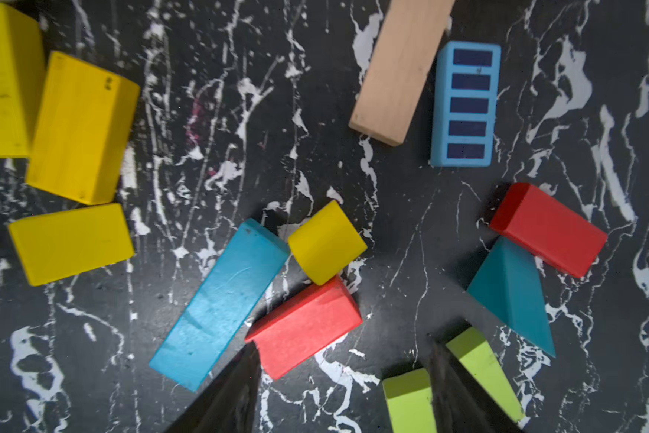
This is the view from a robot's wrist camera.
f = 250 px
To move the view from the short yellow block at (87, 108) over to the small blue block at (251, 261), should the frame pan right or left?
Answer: right
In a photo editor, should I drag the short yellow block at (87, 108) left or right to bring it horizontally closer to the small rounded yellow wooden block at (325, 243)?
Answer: right
